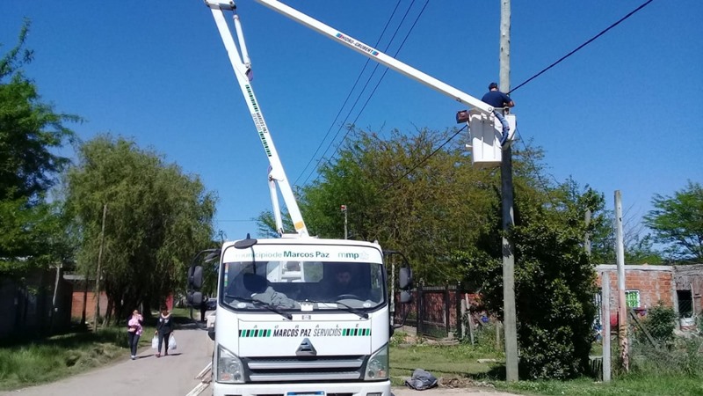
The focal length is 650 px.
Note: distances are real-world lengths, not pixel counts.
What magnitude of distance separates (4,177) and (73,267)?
62.3 feet

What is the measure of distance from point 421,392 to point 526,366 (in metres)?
2.57

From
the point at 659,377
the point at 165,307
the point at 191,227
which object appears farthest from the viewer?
the point at 191,227

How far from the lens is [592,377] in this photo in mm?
13391

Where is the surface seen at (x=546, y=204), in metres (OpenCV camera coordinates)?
(9.90, 0.34, 33.00)

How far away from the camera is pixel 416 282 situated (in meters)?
31.9

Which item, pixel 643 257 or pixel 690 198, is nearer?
pixel 690 198

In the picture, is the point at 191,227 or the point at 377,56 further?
the point at 191,227

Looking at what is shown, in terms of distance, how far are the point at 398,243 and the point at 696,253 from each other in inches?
1126

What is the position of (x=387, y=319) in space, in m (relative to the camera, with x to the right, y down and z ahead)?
(0.47, 1.60, 8.56)

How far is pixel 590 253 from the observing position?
13734 millimetres

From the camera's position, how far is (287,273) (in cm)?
861

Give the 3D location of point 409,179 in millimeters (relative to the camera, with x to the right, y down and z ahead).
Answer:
(2833, -930, 31922)

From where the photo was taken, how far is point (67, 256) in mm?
26719

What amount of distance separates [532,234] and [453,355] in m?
8.77

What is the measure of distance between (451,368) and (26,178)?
13.7m

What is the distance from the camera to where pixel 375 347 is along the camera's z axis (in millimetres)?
8234

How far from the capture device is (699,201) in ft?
145

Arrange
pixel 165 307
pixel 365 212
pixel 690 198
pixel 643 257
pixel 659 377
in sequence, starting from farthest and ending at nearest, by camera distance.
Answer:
1. pixel 643 257
2. pixel 690 198
3. pixel 365 212
4. pixel 165 307
5. pixel 659 377

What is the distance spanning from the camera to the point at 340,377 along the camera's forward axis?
8016 mm

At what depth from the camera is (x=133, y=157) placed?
36.3 metres

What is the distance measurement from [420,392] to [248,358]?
18.2ft

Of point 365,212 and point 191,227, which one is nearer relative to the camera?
point 365,212
